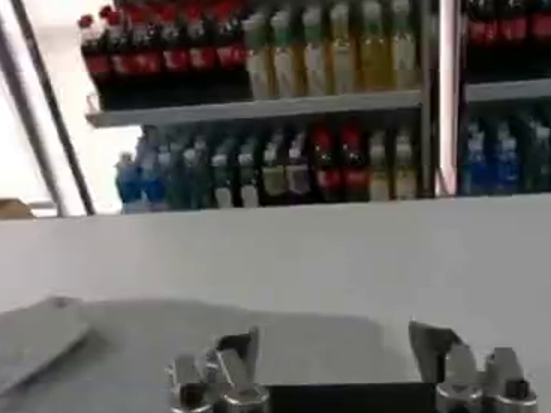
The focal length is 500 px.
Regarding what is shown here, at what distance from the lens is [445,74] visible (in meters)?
1.056

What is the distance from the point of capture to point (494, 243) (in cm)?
43.7

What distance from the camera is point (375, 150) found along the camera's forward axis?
129.4 centimetres

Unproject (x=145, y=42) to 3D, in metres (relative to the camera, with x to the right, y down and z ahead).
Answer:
(-0.320, -0.408, 1.306)

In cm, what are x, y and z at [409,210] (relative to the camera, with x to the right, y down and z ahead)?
(14.3, 0.4, 51.6)

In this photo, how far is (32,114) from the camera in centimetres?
214.6

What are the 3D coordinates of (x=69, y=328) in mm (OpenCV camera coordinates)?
(-157, 94, 391)

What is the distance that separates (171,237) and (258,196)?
87.5 centimetres

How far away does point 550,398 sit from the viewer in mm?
278

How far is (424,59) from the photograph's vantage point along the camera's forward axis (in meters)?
1.137

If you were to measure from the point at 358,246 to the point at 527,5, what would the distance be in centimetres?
95.6

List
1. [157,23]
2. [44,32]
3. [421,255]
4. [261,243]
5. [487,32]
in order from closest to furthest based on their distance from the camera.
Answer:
[421,255] → [261,243] → [487,32] → [157,23] → [44,32]

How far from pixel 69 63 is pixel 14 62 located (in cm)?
22.1

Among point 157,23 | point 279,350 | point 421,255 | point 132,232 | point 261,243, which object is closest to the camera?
point 279,350

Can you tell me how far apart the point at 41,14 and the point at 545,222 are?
202.9 cm

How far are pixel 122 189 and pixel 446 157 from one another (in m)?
0.909

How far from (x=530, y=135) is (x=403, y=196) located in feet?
1.164

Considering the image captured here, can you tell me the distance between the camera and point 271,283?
0.435m

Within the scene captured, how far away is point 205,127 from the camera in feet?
5.188

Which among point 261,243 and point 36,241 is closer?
point 261,243

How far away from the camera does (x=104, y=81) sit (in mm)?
1383

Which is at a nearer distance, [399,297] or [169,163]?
[399,297]

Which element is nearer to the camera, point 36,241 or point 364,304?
point 364,304
